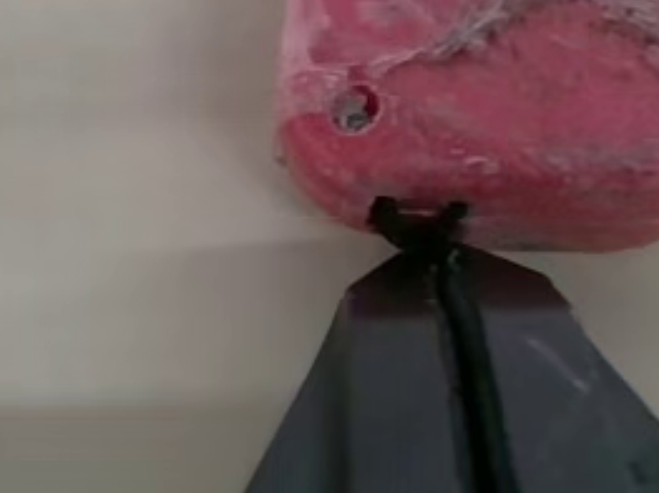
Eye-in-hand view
Which of the two, the point at <534, 481> or the point at <652, 252>, is further from the camera? point at <652, 252>
Give me the range from the camera to the point at <579, 250>. (in mm) Digits only. 103
What's the distance to the point at <333, 114> from the camera position (mm)? Digits only. 93
